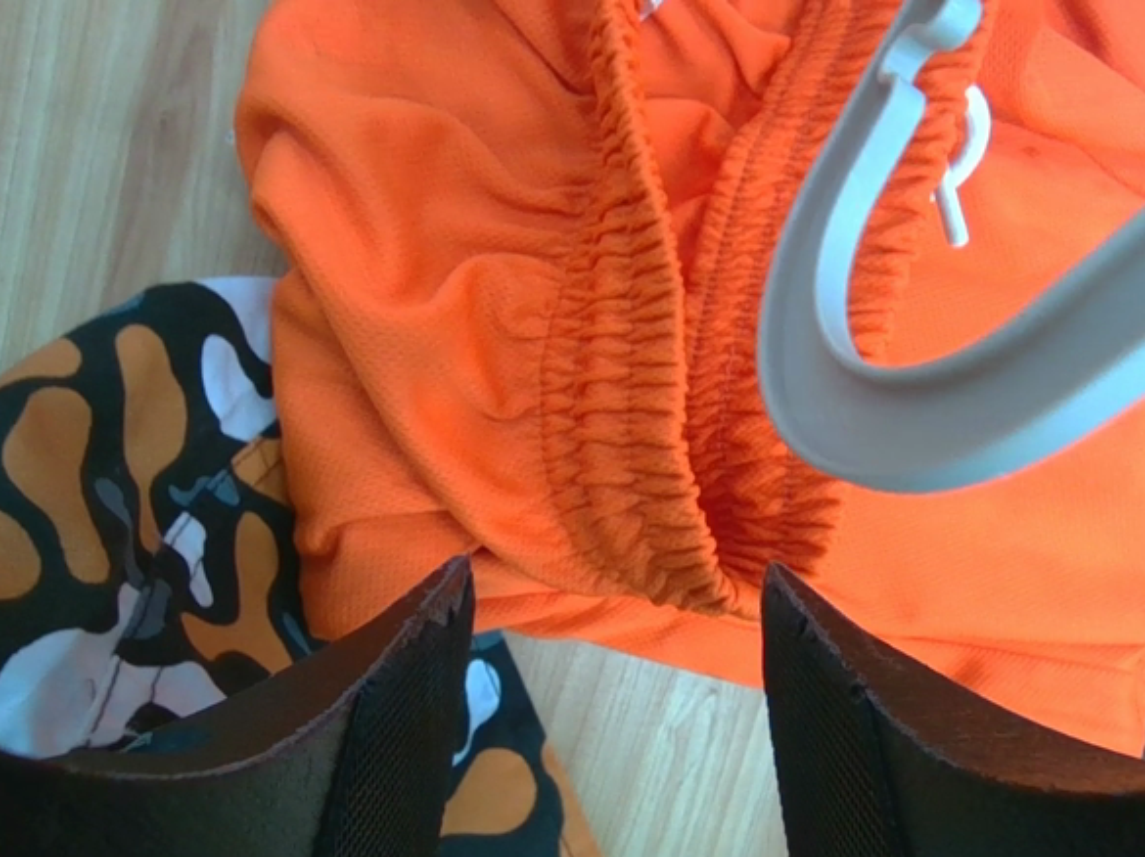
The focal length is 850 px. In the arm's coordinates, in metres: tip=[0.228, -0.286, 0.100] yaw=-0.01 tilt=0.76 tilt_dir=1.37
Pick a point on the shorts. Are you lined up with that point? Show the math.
Shorts: at (521, 257)
Where the gripper would land if lowered straight down: (588, 539)
Error right in the picture ~ -0.014 m
Error up in the picture ~ 0.062 m
Picture right, in the arm's axes = (cos(yaw), sin(yaw)) = (cos(-0.01), sin(-0.01)) = (1.000, -0.010)
Picture up, in the arm's axes = (-sin(yaw), cos(yaw)) = (0.010, 1.000)
Move = error right * picture right + error up * picture up = -0.014 * (1.000, -0.010) + 0.062 * (0.010, 1.000) = (-0.013, 0.062) m
New position = tip + move = (0.228, -0.286) + (-0.013, 0.062) = (0.215, -0.224) m
Length of the move = sqrt((-0.013)**2 + 0.062**2) = 0.063 m
Lined up (within 0.02 m)? 0.063 >= 0.02, so no
